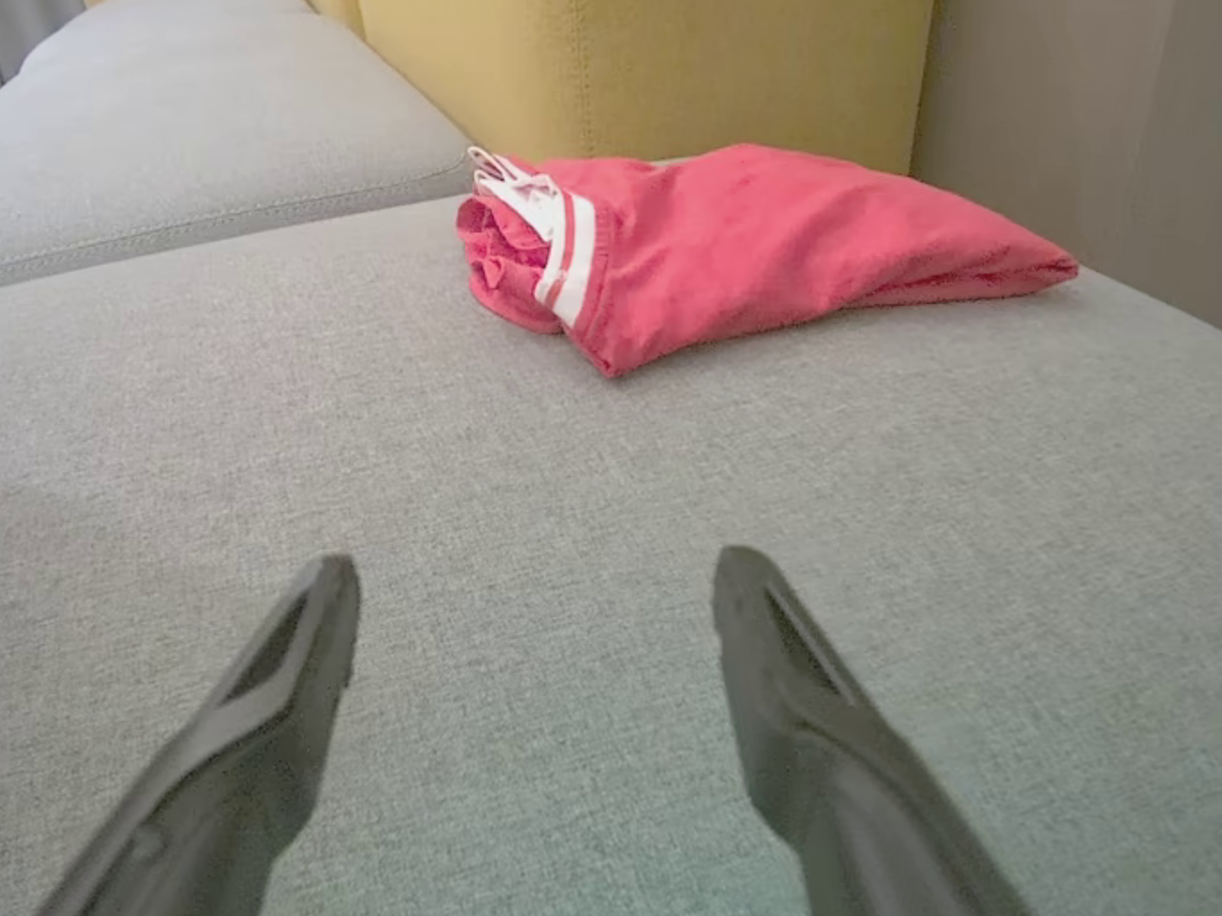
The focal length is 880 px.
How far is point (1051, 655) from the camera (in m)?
0.202
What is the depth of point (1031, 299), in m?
0.326
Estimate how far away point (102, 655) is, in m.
0.214
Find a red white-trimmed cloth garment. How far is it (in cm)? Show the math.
Pixel: (644, 256)
Opposite edges: (470, 264), (1069, 255)
Apparent span = √((1069 - 470)² + (264 - 255)²) = 599 px
Actual span ≈ 22.1 cm
Depth = focal length · actual span / apparent span = 880 · 22.1 / 599 = 32.5 cm
